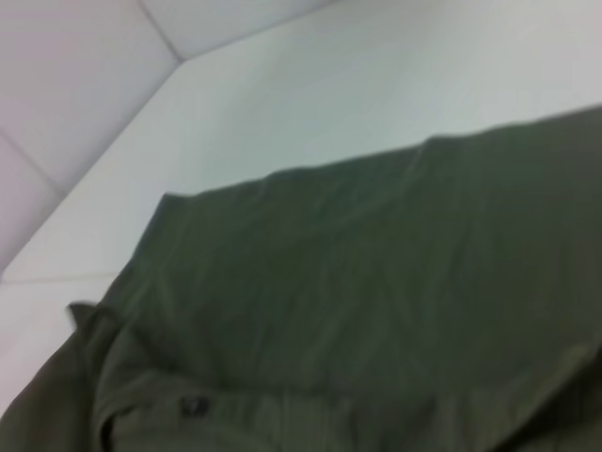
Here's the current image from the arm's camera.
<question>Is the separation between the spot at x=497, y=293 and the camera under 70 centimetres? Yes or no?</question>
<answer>yes</answer>
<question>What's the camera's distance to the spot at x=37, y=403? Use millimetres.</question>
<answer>approx. 530 millimetres</answer>
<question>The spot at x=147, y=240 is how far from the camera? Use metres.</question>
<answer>approx. 0.669 metres</answer>
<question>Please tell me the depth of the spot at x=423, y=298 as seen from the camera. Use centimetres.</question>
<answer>approx. 40.2 centimetres</answer>
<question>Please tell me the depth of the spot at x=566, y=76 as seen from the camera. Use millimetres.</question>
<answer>approx. 513 millimetres</answer>
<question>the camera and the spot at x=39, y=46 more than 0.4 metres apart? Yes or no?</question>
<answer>yes</answer>
